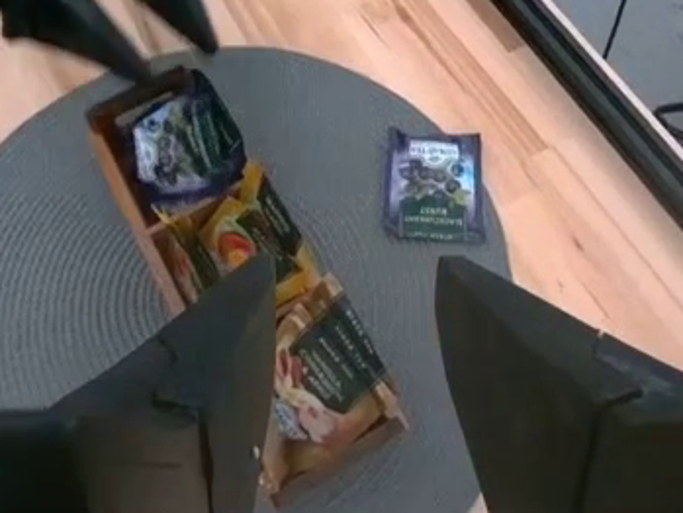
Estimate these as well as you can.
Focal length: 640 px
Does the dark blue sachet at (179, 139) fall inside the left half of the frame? Yes
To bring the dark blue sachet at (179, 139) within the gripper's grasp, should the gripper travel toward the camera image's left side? Yes
